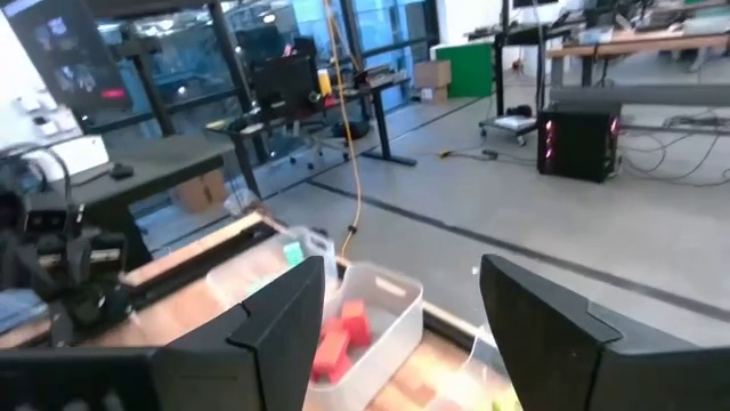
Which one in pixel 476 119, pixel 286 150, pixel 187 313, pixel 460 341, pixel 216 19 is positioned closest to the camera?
pixel 460 341

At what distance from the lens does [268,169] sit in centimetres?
421.3

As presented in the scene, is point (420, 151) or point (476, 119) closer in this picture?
point (420, 151)

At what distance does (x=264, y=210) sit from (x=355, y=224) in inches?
27.44

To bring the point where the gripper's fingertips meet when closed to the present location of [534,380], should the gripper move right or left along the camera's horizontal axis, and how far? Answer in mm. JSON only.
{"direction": "right", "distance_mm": 24}

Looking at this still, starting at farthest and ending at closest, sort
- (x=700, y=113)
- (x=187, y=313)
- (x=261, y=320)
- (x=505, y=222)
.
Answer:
(x=700, y=113) > (x=505, y=222) > (x=187, y=313) > (x=261, y=320)

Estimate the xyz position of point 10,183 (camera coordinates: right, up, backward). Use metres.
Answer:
(-0.507, 0.032, -0.514)

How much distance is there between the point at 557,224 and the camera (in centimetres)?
228.7

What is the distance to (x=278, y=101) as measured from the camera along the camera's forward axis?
97.20 inches

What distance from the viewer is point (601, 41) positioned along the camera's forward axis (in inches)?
85.70

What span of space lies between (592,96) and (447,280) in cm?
185.2

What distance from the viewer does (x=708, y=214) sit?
2.101 meters

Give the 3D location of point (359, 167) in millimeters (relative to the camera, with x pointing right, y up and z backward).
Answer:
(-123, 401, -3803)

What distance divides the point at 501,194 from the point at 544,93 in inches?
50.57

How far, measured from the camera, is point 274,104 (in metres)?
2.465

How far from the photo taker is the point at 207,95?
3859 millimetres

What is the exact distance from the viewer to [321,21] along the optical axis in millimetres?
4264

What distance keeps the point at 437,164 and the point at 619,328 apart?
3.515 meters

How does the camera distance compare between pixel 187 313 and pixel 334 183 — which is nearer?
pixel 187 313

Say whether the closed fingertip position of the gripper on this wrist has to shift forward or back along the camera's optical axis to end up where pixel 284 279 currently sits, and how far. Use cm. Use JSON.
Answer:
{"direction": "back", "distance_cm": 2.2}

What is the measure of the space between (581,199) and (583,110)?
24.61 inches

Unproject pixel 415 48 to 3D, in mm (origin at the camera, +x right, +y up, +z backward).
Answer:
(638, 2296, -5360)

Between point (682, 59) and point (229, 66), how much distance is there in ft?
13.712

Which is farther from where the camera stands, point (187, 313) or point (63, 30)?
point (63, 30)

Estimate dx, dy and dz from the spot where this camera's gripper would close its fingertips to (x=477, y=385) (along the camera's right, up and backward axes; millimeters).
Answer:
(119, -201, -342)

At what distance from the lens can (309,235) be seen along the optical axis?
2.341 ft

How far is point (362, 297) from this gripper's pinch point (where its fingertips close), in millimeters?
512
